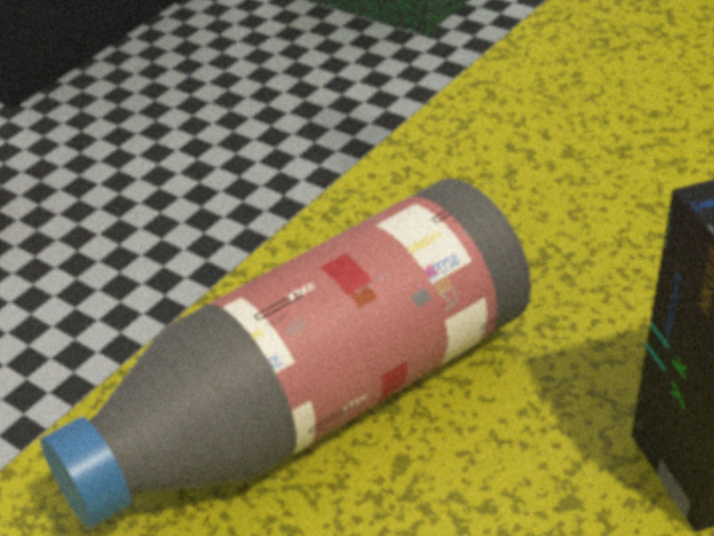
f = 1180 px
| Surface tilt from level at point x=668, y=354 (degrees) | 90 |
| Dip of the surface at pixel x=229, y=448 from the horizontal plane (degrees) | 79 |
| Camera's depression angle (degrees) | 41 |
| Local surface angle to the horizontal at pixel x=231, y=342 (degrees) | 14 |
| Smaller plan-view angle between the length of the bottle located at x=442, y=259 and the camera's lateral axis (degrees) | 38 |
